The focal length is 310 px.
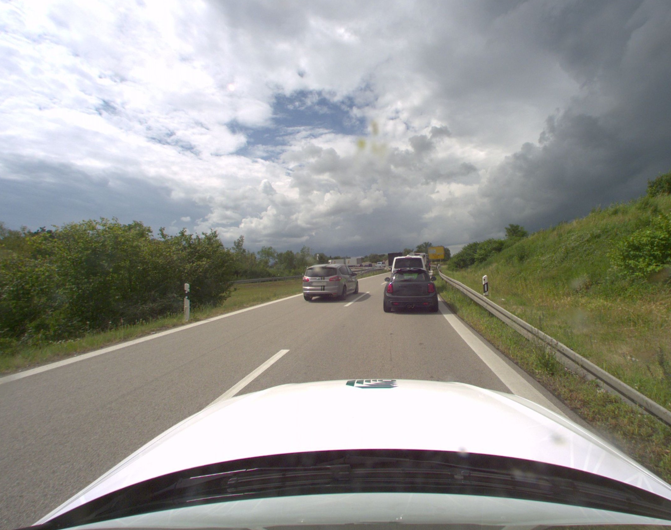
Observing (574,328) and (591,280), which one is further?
(591,280)

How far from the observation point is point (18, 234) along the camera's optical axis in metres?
52.5

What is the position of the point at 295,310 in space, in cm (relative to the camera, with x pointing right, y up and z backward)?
(-132, -158, -1089)

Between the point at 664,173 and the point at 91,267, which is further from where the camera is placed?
the point at 664,173

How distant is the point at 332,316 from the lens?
9.18 meters

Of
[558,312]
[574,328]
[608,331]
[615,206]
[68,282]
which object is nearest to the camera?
[608,331]

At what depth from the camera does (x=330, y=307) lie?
1170 centimetres

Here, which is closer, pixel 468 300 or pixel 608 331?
pixel 608 331

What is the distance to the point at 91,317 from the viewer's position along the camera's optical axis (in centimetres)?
1373

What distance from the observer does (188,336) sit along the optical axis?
736cm

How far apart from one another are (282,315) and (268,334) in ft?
9.08

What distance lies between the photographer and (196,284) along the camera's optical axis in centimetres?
1751

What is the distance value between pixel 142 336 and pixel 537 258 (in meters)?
19.8

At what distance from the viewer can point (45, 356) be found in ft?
19.8

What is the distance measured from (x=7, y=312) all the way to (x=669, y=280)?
22.9 meters

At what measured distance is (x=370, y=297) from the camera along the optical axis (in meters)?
14.1

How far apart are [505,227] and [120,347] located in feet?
220

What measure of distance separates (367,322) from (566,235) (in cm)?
1853

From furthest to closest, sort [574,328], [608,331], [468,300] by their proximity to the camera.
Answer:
[468,300] → [574,328] → [608,331]

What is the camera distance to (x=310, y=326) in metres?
7.76

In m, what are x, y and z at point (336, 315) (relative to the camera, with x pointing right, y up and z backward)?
(0.08, -1.53, -9.53)

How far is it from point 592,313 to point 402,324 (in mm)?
4851

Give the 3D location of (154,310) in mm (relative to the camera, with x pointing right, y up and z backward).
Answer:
(-7576, -1898, -13916)
